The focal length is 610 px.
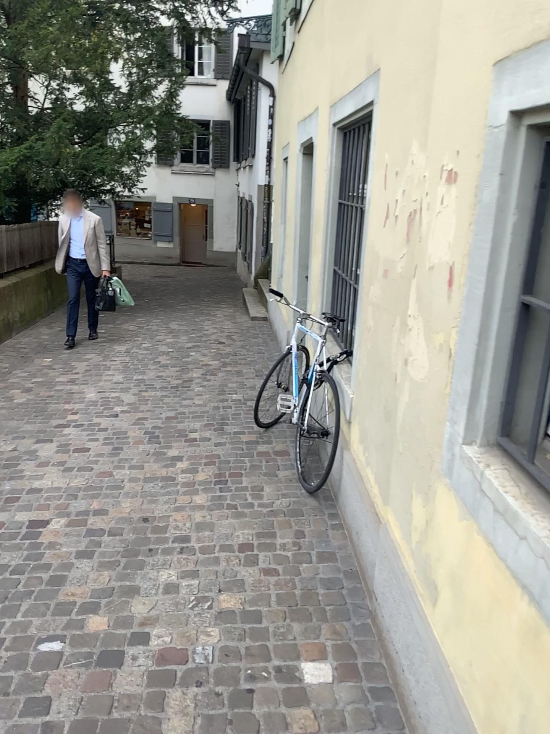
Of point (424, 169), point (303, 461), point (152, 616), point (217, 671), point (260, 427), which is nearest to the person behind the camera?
point (424, 169)

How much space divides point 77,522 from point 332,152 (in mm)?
2772

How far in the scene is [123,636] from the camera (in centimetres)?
224

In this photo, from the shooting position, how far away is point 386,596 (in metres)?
2.11

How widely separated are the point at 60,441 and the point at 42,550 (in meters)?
1.45

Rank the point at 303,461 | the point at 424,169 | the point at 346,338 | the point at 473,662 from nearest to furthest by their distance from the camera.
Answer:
the point at 473,662 → the point at 424,169 → the point at 303,461 → the point at 346,338

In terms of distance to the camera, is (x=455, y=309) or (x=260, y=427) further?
(x=260, y=427)

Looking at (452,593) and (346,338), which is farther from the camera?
(346,338)

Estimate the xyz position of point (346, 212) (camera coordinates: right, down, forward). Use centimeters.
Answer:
(46, -93, 385)

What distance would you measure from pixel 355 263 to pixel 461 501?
2380 mm

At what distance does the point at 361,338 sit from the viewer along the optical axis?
2.79m

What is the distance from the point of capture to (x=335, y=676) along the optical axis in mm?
2059

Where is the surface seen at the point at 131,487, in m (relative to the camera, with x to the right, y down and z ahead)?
(-0.80, 0.73, 3.44)

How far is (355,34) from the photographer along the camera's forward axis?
3125 millimetres

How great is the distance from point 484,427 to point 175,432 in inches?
120

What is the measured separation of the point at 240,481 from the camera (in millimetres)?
3539

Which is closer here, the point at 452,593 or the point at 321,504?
the point at 452,593

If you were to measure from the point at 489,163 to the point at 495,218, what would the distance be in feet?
0.42

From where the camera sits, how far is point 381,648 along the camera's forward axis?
2.19m

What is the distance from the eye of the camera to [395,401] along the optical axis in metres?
2.20

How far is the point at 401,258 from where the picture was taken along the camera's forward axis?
2.12 metres

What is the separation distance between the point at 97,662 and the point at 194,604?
438 millimetres

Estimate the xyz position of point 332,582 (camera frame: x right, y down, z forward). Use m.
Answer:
(0.25, 0.94, 2.58)
